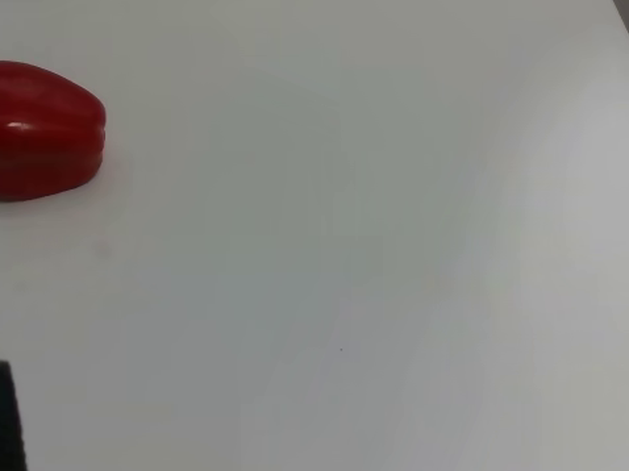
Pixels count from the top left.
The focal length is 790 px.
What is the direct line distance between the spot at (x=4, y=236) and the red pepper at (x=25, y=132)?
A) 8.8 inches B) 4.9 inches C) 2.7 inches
C
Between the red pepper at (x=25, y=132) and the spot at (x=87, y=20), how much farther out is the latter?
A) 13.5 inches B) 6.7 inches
B
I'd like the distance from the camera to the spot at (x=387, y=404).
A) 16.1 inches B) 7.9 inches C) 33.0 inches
A
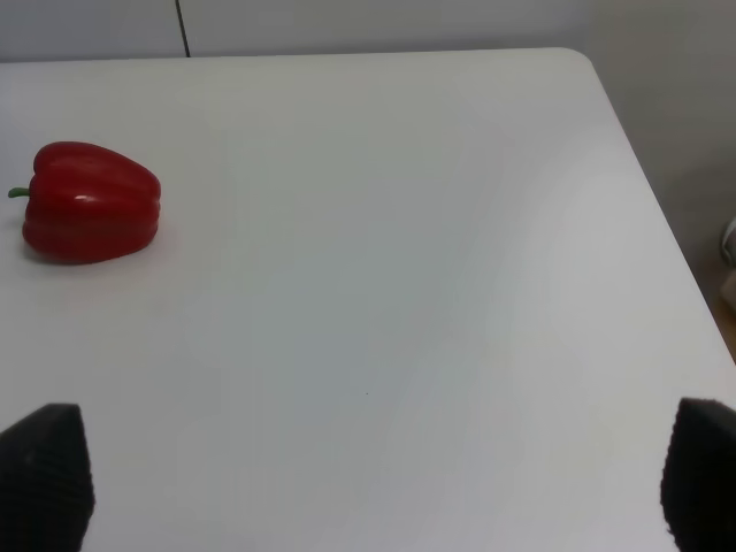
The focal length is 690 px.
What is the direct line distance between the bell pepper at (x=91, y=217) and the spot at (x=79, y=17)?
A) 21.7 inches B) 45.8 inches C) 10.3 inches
C
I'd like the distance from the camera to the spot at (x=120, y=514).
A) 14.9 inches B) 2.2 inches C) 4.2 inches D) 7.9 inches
A
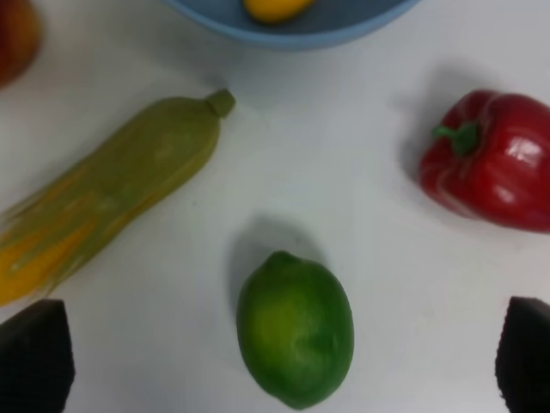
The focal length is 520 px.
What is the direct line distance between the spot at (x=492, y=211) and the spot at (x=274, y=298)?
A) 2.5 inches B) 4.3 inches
B
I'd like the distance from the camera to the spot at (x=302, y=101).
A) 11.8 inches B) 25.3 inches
A
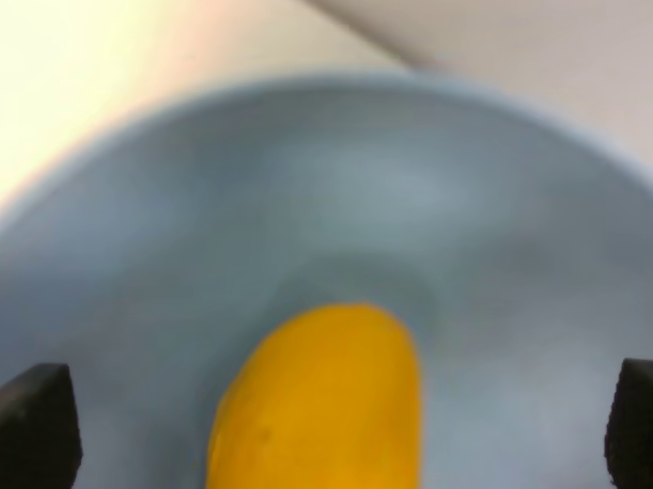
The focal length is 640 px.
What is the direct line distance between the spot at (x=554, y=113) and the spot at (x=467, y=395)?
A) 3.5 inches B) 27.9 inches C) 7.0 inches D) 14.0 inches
A
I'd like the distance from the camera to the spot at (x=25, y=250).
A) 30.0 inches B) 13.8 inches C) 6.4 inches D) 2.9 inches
C
